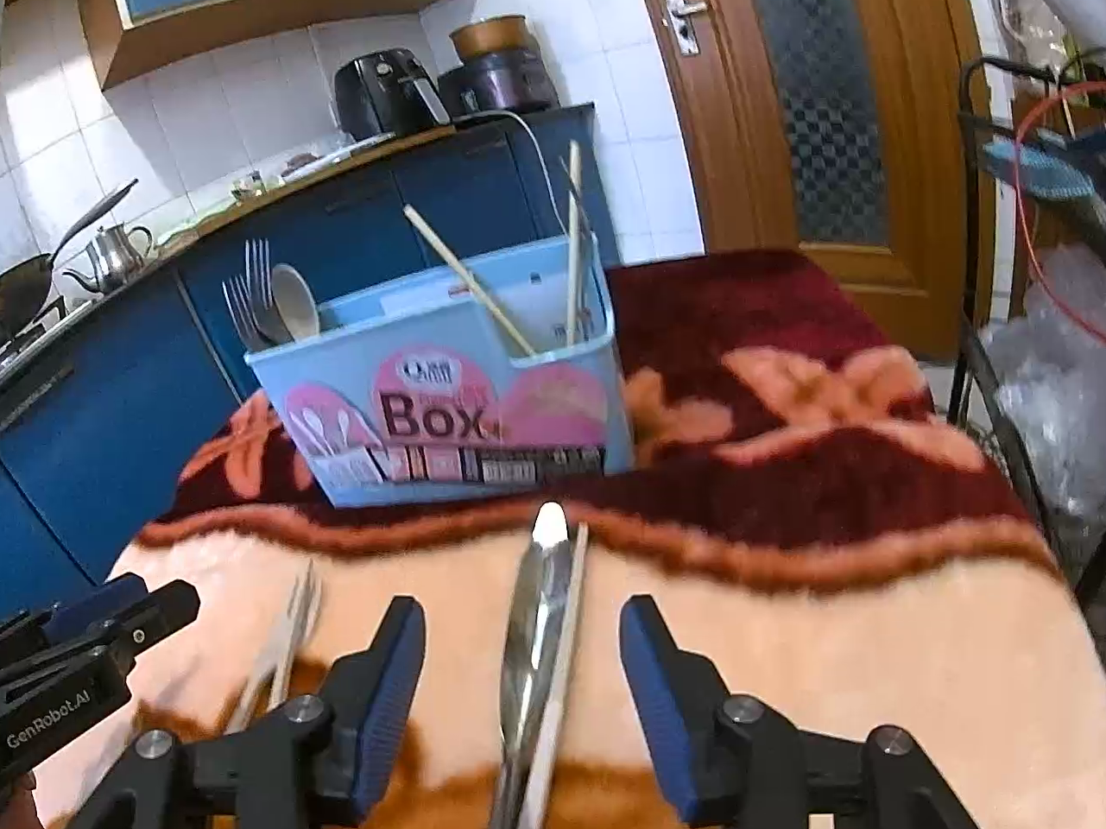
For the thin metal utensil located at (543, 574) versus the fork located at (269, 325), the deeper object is the fork.
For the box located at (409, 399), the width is five inches.
